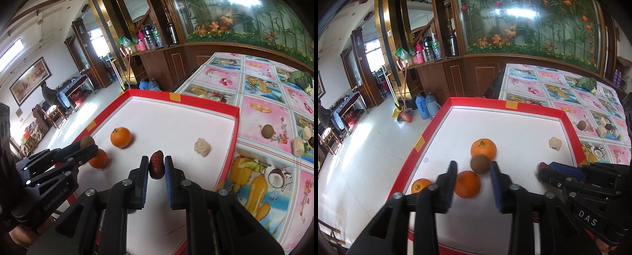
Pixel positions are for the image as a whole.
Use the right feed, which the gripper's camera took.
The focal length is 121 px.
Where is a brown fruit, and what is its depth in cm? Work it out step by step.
Position in the image: (480, 164)
Edge pixels: (478, 174), (482, 154)
Apparent size = √((482 − 478)² + (174 − 154)²) = 20 px
True size ≈ 2.3 cm
Depth = focal length × true size ÷ apparent size = 121 × 2.3 ÷ 20 = 13.9 cm
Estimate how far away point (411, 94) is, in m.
1.72
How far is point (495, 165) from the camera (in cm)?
11.0
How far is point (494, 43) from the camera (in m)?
1.04
